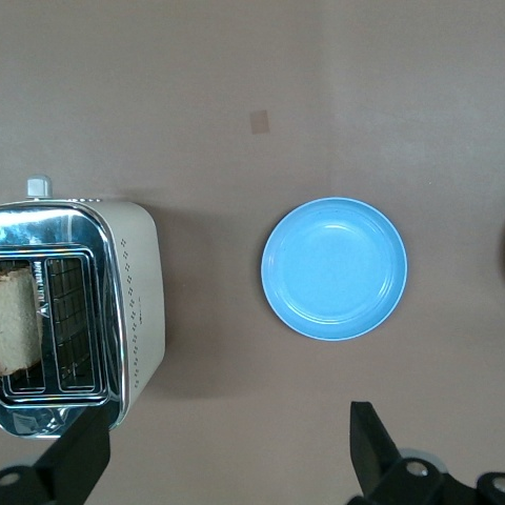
(1) If the toaster slid straight away from the gripper, which way would it move across this image, right or left?
Solution: Left.
(2) If the arm jogs its gripper a bit to the left in the camera image, does that move it away from or toward the toaster?
Solution: Toward.
(3) Is the blue plate at (x=335, y=257) more or less of a hazard to an arm working on the right side of the view than to one on the left?
Solution: More.
